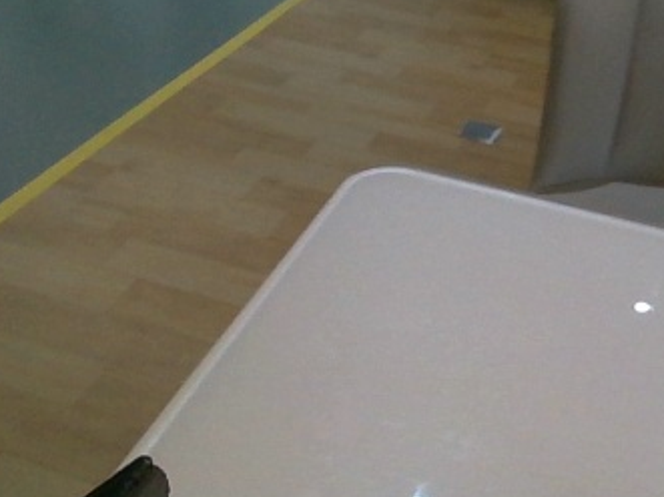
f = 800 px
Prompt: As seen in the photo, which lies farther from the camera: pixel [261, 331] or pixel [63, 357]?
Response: pixel [63, 357]

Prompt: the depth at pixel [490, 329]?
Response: roughly 0.53 m

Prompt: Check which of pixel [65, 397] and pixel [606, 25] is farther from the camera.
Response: pixel [65, 397]

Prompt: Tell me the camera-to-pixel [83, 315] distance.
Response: roughly 1.70 m

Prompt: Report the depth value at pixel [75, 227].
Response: roughly 1.97 m

